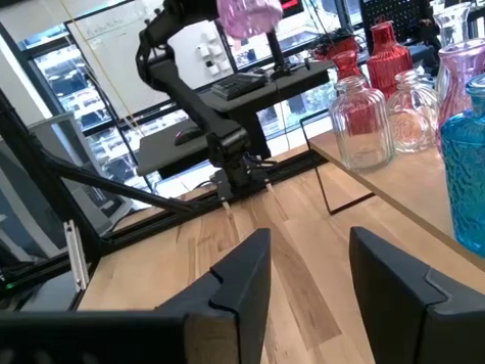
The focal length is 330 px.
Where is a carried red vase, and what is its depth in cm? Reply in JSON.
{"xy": [390, 60], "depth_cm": 44.1}
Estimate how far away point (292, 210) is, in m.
0.649
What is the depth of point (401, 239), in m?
0.472
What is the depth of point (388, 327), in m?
0.077
